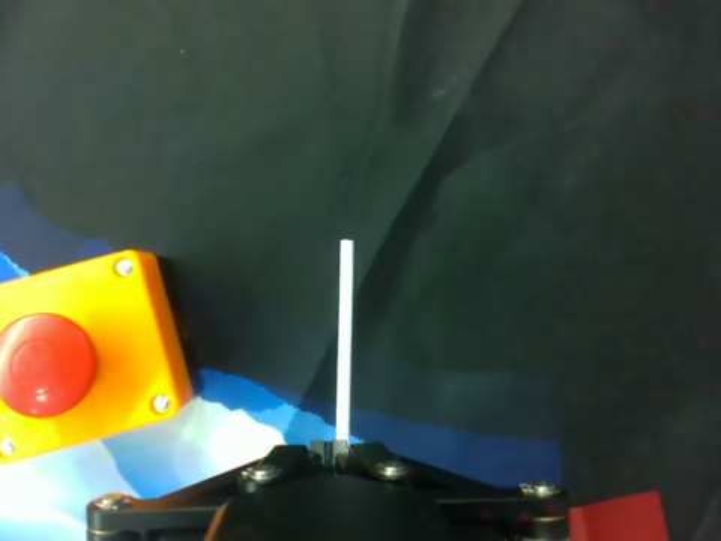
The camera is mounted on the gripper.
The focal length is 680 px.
The surface at (65, 142) is how far from the camera? Give it in inches. No need to be exact. Digits only.
13
camera to the surface at (316, 220) distance pls
Give it in inches. No need to be exact. Digits only.
13
The surface at (316, 220) and the surface at (101, 80): distance? Give it in inches. No need to be exact. Digits only.
5
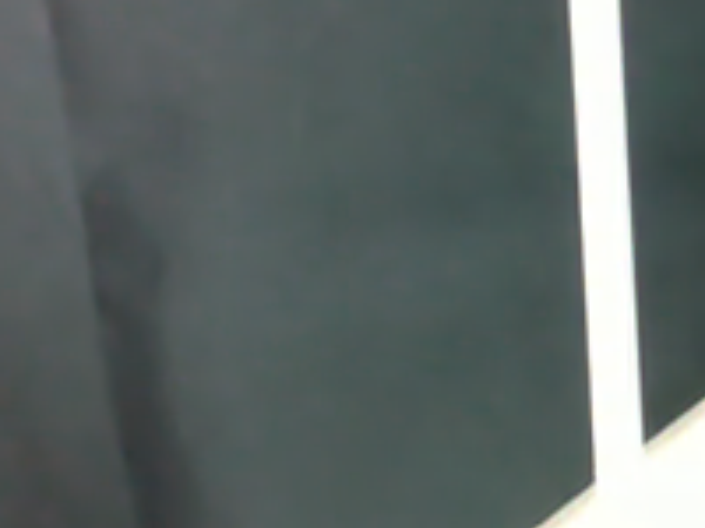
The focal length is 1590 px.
The surface at (167, 110) is how far from the camera? Give it in inches. No need to be exact. Digits only.
14
camera to the surface at (72, 459) distance pls
Give it in inches. No need to be exact. Digits only.
14
The surface at (474, 198) and the surface at (89, 163): distance? Give it in inches. No need to be exact. Digits only.
3
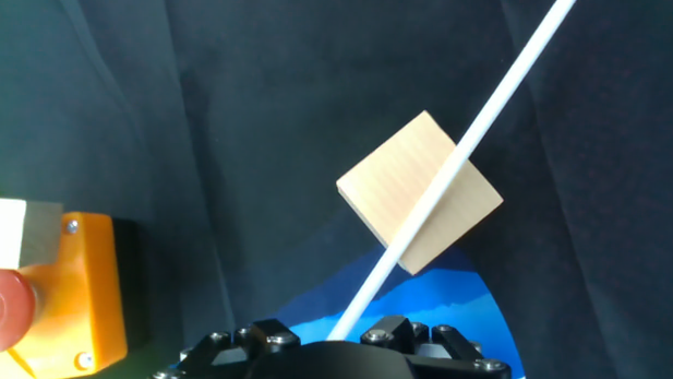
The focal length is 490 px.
The surface at (556, 350) is how far from the camera? Give it in inches. No need to be exact. Digits only.
11
camera to the surface at (398, 187) distance pls
Give it in inches. No need to be exact. Digits only.
10
The surface at (103, 342) and the surface at (505, 227): distance? Give it in inches. No need to be exact. Digits only.
9
